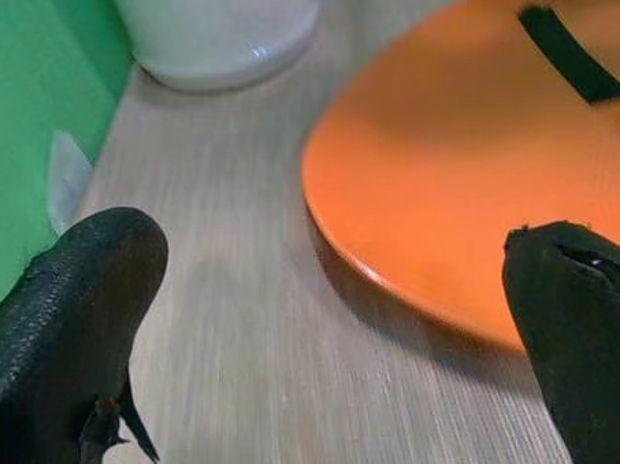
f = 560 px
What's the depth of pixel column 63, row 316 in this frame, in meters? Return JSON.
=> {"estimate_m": 0.066}
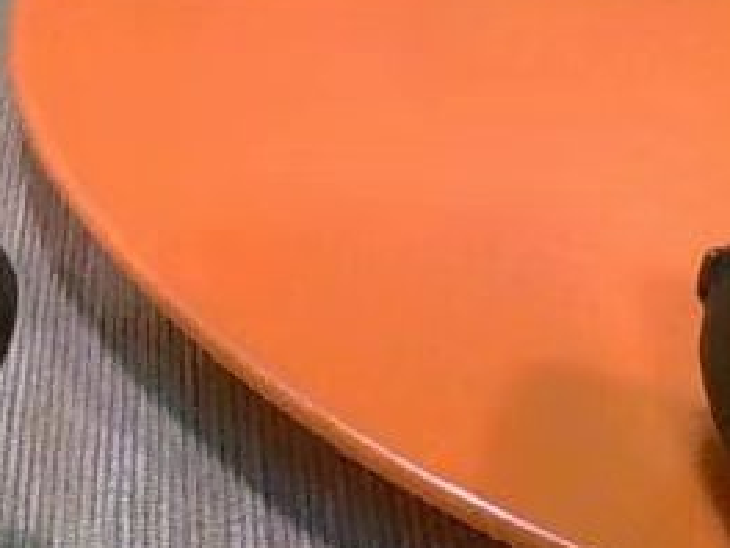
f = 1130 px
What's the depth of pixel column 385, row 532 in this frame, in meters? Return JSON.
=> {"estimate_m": 0.121}
